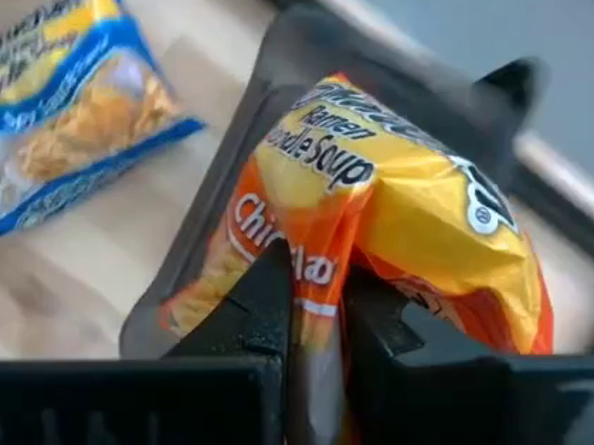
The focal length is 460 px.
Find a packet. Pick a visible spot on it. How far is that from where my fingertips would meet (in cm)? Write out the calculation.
Where the fingertips would meet: at (312, 265), depth ≈ 10.9 cm
Packet: at (48, 109), depth ≈ 25.9 cm
Ahead = object depth - fingertip depth = 25.9 - 10.9 = 15.0 cm
Right of the fingertips ≈ -13.4 cm
Down from the fingertips ≈ -6.2 cm
Total distance = √(ahead² + right² + down²) = √(15.0² + (-13.4)² + (-6.2)²) = 21.0 cm
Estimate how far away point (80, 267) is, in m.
0.28
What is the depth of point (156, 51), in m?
0.30
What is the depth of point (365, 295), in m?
0.08
